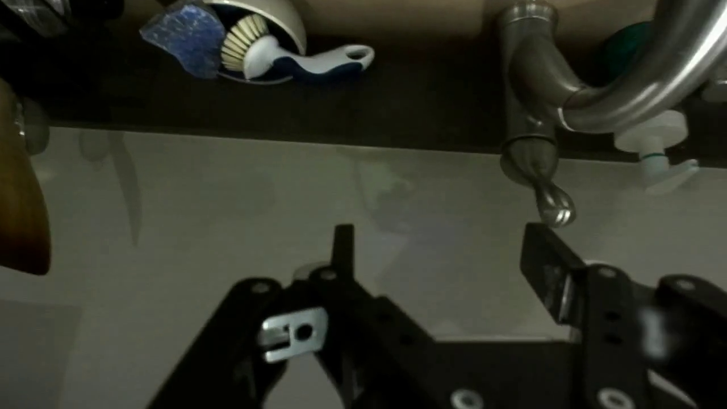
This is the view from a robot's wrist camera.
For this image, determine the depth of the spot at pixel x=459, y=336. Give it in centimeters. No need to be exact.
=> about 45 centimeters
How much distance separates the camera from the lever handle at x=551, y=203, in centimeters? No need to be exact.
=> about 34 centimeters
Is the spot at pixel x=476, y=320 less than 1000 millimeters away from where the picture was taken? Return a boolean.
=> true
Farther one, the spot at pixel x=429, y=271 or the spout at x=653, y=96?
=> the spot at pixel x=429, y=271
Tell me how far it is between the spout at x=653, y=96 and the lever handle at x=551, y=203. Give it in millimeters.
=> about 136 millimeters
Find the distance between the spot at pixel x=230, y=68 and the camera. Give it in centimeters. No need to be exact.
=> about 43 centimeters
